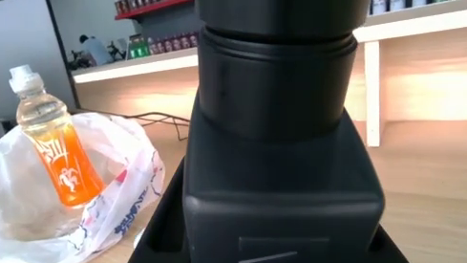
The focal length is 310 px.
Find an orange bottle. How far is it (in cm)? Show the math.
Pixel: (44, 117)
Endpoints: (35, 144), (71, 123)
Apparent span = sqrt((71 - 35)**2 + (144 - 123)**2) = 42 px
Actual span ~ 5.9 cm
Depth = focal length * actual span / apparent span = 310 * 5.9 / 42 = 43.5 cm
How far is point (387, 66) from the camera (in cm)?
50.5
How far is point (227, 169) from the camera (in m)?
0.060
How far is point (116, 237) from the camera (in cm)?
41.2
